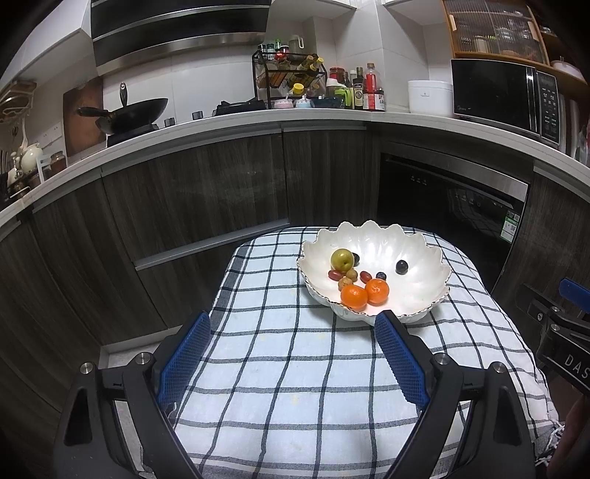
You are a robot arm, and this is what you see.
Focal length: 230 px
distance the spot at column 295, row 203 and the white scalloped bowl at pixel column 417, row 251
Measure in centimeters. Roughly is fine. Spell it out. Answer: Forty-nine centimetres
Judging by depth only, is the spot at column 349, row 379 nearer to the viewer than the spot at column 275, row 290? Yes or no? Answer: Yes
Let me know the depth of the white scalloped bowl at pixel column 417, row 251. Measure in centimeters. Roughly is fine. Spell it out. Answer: Forty-three centimetres
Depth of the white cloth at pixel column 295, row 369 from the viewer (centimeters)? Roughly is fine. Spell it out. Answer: Twenty-nine centimetres
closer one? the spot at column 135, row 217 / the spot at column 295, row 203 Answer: The spot at column 135, row 217
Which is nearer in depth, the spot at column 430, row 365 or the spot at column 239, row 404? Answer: The spot at column 430, row 365
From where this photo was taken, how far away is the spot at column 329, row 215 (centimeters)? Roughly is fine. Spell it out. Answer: Ninety-one centimetres
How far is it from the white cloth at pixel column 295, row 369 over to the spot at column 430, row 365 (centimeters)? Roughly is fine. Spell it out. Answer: Twenty-six centimetres
